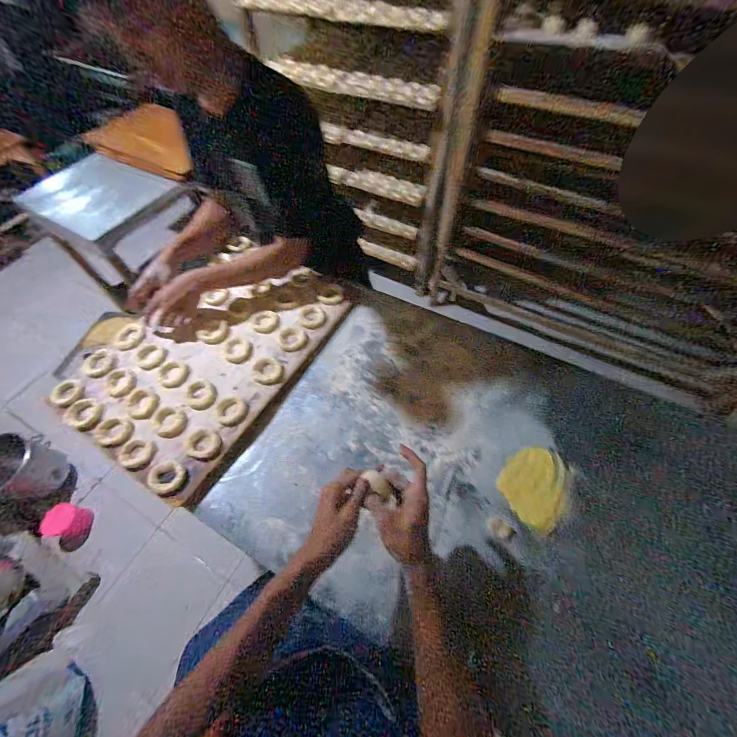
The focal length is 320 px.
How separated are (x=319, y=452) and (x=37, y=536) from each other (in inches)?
65.41

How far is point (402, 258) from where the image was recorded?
70.73 inches

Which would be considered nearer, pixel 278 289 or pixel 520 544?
pixel 520 544

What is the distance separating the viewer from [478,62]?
3.715 feet

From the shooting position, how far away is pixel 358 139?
4.813ft

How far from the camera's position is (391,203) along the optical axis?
5.348ft

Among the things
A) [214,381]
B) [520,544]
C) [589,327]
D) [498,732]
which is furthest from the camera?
[589,327]

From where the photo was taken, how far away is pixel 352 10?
1209 mm

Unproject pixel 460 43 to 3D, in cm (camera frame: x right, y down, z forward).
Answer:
(32.0, -112.9, 112.6)

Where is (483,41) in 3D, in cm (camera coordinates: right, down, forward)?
(38.7, -109.9, 108.8)

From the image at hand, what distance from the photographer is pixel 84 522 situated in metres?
1.531

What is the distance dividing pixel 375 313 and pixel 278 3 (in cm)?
151.7

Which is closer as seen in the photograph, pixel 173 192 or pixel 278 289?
pixel 278 289

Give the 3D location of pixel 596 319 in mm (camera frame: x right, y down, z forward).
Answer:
(873, -189, 1241)

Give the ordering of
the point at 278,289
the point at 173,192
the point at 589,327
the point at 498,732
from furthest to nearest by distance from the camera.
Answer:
the point at 173,192, the point at 589,327, the point at 278,289, the point at 498,732

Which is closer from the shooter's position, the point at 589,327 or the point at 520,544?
the point at 520,544

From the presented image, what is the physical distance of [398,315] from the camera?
2.627 feet

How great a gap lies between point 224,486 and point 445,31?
5.299ft

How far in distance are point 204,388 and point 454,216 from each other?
1395mm

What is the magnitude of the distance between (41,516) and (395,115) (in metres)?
2.363

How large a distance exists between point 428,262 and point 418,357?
1196 mm

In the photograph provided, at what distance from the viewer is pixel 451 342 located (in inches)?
29.90

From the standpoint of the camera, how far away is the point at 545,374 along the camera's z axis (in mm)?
652
